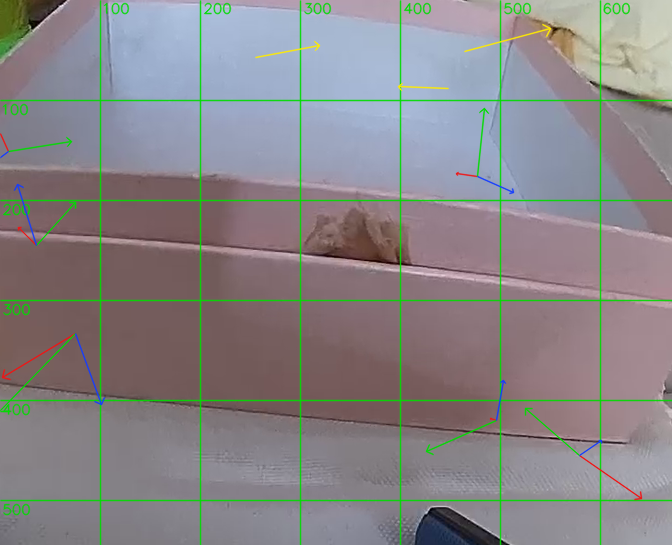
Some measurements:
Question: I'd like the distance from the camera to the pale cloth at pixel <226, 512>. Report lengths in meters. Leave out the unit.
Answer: 0.15

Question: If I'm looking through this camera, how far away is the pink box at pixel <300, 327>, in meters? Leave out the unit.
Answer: 0.16

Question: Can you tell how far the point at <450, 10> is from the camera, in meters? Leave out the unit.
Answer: 0.31

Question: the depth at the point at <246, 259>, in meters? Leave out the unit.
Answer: 0.15

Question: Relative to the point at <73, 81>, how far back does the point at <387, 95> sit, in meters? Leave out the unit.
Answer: 0.07

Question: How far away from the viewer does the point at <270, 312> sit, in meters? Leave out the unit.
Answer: 0.16

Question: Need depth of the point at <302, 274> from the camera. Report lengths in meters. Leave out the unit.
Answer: 0.15

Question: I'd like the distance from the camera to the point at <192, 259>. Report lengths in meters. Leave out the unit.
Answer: 0.15

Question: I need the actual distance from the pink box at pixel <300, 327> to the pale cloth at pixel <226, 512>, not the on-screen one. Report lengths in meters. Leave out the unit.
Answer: 0.05

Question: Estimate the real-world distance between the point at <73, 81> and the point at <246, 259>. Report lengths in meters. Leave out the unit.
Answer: 0.16

